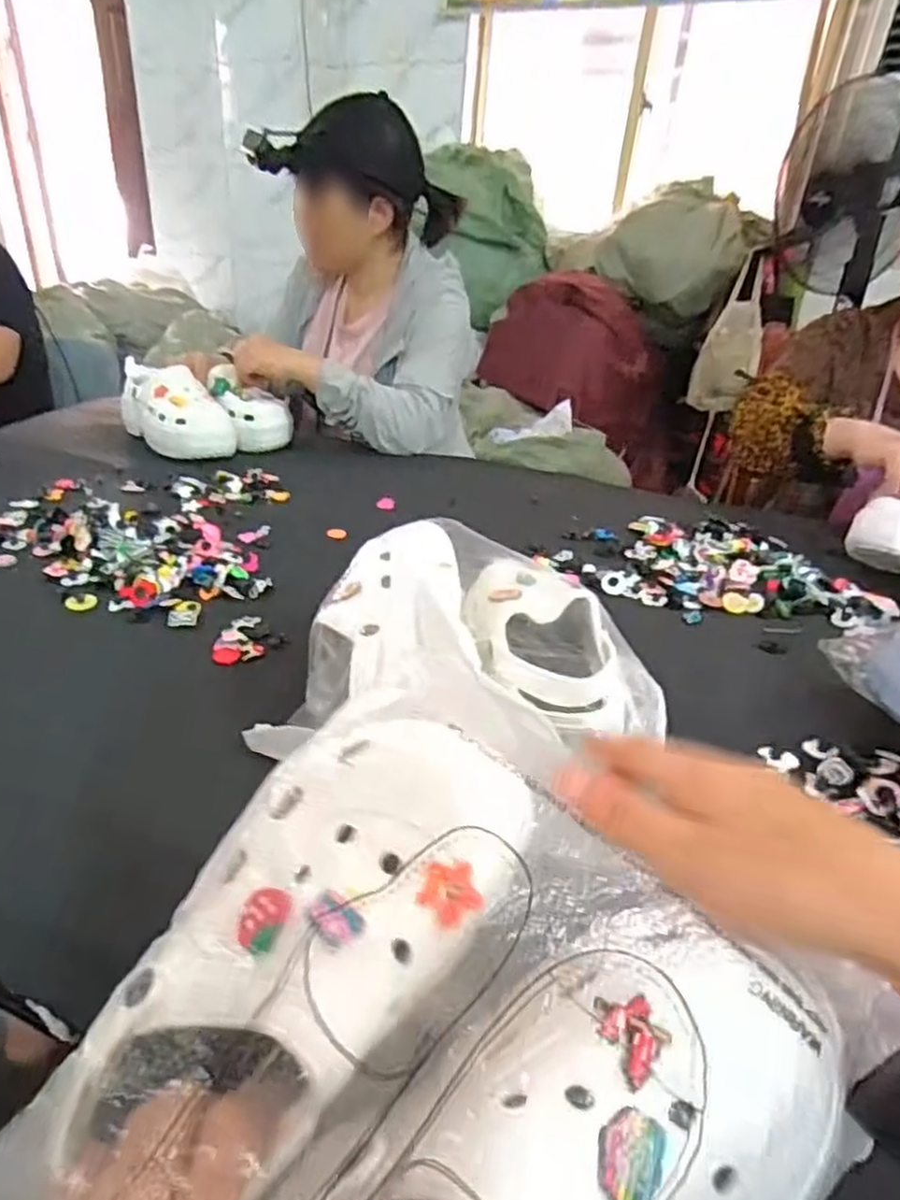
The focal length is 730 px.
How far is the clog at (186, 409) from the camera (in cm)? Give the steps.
Edges: (121, 418), (232, 419)
Real size ~ 17.9 cm
Size in pixels = sqrt((232 - 121)**2 + (419 - 418)**2) = 111 px
Distance from the camera = focal length * real size / size in pixels = 730 * 17.9 / 111 = 117.7 cm
